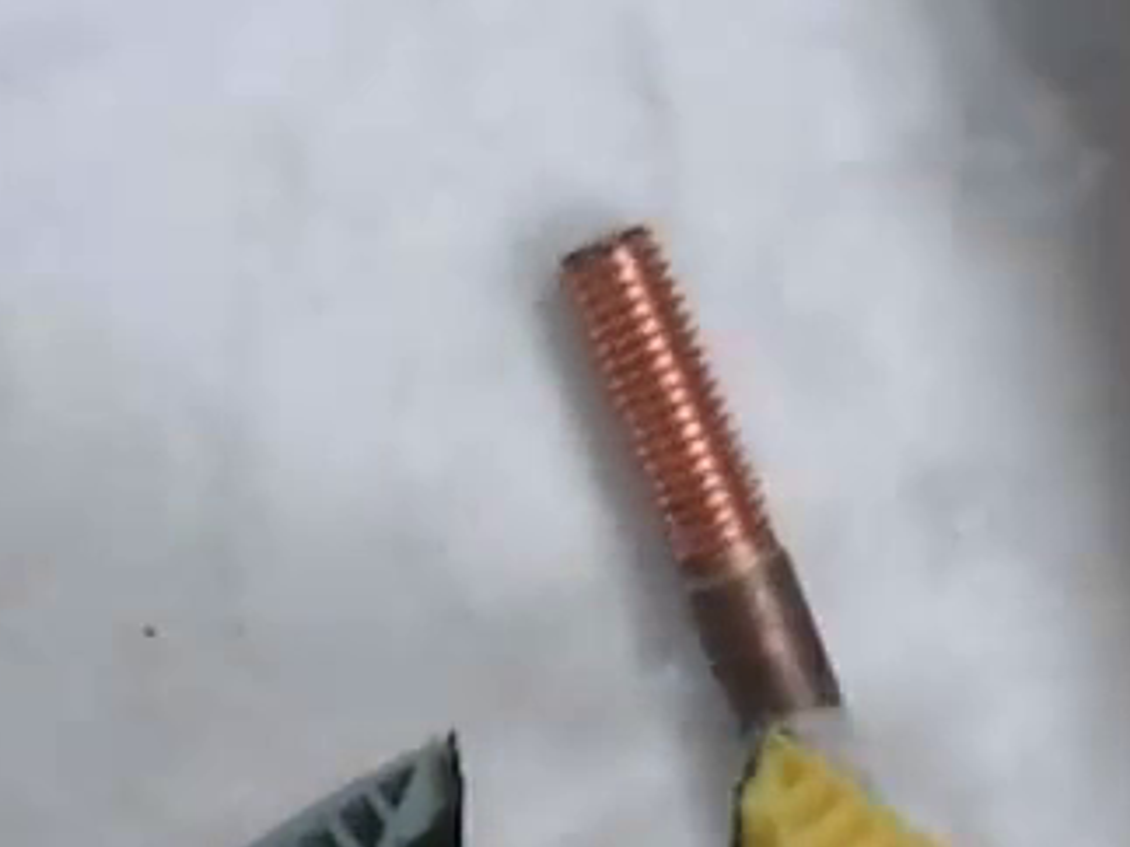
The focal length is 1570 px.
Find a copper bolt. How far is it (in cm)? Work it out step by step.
Position in the image: (757, 635)
Endpoints: (602, 238), (790, 713)
Size in pixels = sqrt((790 - 602)^2 + (713 - 238)^2) = 511 px
Physical size ≈ 4.3 cm
Depth = focal length * physical size / size in pixels = 1570 * 4.3 / 511 = 13.2 cm
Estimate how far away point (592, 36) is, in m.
0.13
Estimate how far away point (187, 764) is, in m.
0.14
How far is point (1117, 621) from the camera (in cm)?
14.2
